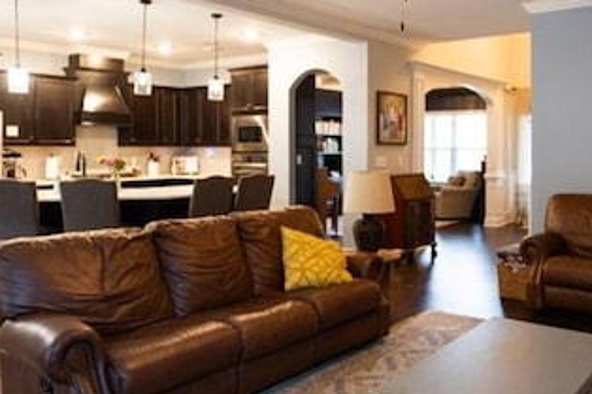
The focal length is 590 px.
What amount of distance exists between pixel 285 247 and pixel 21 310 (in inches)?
58.0

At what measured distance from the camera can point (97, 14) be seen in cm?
650

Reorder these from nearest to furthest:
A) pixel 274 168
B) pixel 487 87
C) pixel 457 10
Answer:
pixel 457 10 → pixel 274 168 → pixel 487 87

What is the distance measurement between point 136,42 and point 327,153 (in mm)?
3557

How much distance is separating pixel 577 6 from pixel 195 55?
5.73 metres

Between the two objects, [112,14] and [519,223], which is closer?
[112,14]

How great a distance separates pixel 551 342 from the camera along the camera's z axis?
276 cm

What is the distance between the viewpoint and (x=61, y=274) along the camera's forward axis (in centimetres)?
313

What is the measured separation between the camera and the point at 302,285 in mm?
3773

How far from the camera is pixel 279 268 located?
385cm

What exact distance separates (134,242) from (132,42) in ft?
17.6

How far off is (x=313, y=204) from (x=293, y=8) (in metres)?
3.31

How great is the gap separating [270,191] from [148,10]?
2.22 metres

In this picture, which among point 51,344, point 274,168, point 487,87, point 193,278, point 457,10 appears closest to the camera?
point 51,344

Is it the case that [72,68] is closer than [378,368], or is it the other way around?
[378,368]

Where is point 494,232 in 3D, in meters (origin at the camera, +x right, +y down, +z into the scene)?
(3.17, 0.57, 8.93)

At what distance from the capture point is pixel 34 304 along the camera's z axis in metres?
3.04

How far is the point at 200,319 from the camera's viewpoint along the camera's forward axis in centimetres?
323

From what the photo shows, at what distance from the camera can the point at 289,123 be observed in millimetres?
7543

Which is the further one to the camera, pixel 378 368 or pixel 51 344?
pixel 378 368

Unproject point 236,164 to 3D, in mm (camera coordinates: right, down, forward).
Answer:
(-814, -485, 8903)

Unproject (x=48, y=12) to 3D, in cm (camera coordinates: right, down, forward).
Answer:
(-249, -192, 651)

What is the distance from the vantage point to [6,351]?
2979 millimetres
